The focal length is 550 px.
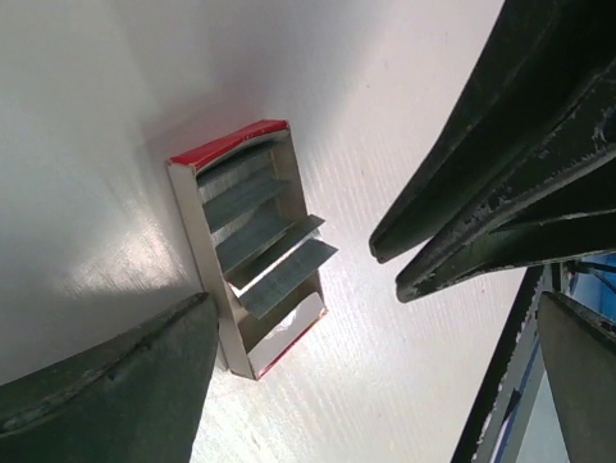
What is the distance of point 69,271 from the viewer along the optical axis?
0.124 meters

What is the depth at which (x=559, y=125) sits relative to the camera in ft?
0.429

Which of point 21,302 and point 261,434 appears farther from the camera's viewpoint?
point 261,434

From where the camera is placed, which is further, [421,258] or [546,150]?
[421,258]

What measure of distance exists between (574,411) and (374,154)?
133 millimetres

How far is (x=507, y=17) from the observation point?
0.457 feet

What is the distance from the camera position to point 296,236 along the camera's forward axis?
16.9cm

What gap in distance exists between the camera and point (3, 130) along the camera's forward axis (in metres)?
0.111

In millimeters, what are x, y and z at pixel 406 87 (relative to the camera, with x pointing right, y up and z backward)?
(43, 62, -237)

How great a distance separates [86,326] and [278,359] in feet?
0.206

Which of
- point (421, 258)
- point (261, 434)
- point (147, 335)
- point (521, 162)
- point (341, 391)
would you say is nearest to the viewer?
point (147, 335)

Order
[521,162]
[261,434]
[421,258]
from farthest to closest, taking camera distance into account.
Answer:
[261,434] → [421,258] → [521,162]

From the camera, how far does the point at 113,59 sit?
0.414ft

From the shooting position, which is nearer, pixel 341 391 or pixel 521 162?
pixel 521 162

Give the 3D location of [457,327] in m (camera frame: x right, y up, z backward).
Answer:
(0.093, -0.059, -0.330)

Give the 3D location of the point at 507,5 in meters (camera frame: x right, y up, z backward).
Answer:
(0.052, 0.059, -0.139)

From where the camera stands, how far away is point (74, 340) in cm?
12.7

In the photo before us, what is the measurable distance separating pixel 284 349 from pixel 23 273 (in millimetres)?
81

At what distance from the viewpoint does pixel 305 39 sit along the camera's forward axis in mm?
178

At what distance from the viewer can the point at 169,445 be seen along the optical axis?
119 millimetres

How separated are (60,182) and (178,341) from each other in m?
0.041

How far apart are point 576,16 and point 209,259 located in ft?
0.363

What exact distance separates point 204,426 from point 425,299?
0.153 m
